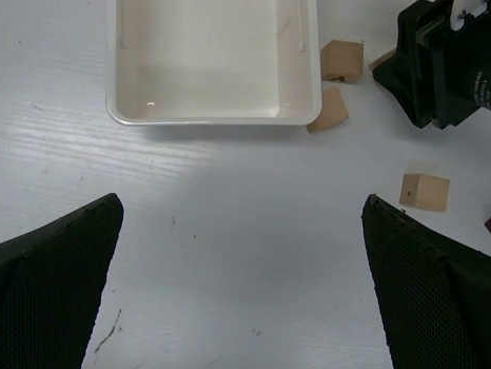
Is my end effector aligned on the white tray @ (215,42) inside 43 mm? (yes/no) no
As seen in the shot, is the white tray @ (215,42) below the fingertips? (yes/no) no
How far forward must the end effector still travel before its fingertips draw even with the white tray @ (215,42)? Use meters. 0.227
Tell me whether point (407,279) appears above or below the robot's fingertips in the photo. below
